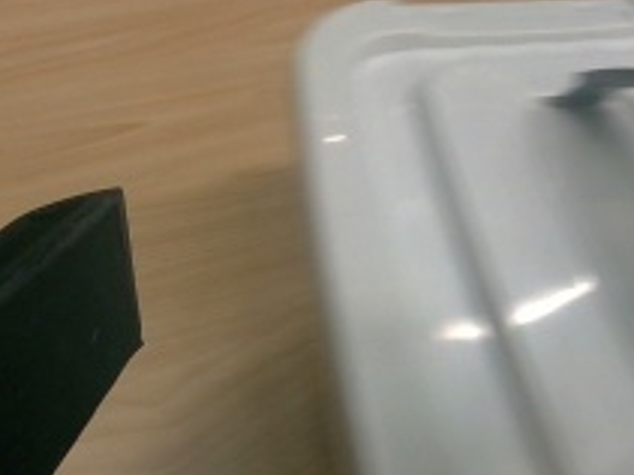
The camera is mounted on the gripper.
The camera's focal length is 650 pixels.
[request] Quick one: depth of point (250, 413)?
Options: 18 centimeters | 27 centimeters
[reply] 27 centimeters
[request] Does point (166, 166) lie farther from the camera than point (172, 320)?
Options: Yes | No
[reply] Yes
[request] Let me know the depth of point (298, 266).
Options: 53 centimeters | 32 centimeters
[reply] 32 centimeters
